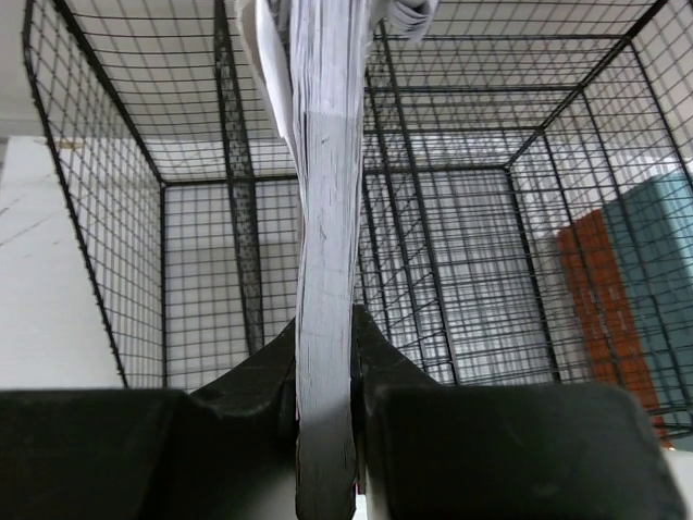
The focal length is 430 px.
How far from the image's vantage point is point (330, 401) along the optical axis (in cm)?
8.4

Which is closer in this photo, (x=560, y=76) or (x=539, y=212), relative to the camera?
(x=560, y=76)

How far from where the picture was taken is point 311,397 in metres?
0.084

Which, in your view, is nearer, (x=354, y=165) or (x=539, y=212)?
(x=354, y=165)

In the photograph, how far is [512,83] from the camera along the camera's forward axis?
1.341ft

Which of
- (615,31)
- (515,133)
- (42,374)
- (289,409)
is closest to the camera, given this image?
(289,409)

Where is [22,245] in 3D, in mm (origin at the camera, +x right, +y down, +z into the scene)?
(-323, -15, 422)

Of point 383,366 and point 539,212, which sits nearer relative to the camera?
point 383,366

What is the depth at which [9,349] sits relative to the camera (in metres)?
0.393

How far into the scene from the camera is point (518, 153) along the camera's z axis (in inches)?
20.07

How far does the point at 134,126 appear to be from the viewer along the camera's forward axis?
394mm

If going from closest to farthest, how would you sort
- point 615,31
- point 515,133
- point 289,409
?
point 289,409 < point 615,31 < point 515,133

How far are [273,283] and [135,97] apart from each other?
0.215 m

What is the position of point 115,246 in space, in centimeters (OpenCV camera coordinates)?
(-23.5, -1.4, 43.3)

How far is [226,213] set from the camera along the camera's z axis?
18.06 inches

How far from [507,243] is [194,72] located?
369mm

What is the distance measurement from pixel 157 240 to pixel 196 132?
0.121 m

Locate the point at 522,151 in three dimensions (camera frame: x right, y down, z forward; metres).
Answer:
(0.211, -0.129, 0.506)

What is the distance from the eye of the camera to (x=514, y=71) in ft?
1.293

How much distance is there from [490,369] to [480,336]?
0.035 m

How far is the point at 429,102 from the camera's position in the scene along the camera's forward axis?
426 mm

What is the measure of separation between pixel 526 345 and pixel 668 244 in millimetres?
168

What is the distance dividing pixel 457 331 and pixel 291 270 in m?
0.188
